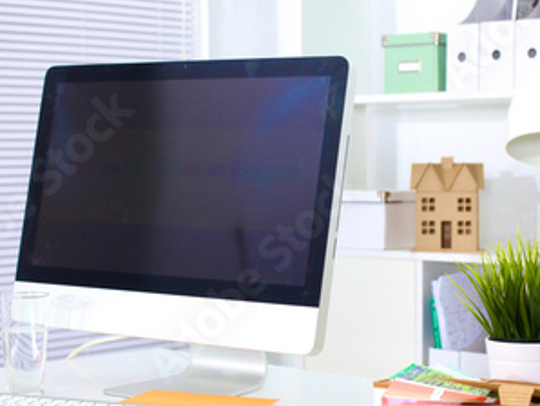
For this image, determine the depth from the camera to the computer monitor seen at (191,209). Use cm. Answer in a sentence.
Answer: The z-distance from the camera to the computer monitor seen at (191,209) is 208.8 centimeters.
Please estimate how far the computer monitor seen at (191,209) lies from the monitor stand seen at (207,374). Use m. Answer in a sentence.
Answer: The segment joining the computer monitor seen at (191,209) and the monitor stand seen at (207,374) has a length of 0.215 meters.
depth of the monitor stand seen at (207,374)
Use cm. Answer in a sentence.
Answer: The monitor stand seen at (207,374) is at a depth of 214.6 centimeters.
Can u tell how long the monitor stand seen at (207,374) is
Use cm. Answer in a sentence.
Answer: Based on the photo, the length of the monitor stand seen at (207,374) is estimated at 20.6 centimeters.
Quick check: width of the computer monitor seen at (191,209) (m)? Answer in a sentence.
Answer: The width across the computer monitor seen at (191,209) works out to 0.442 meters.
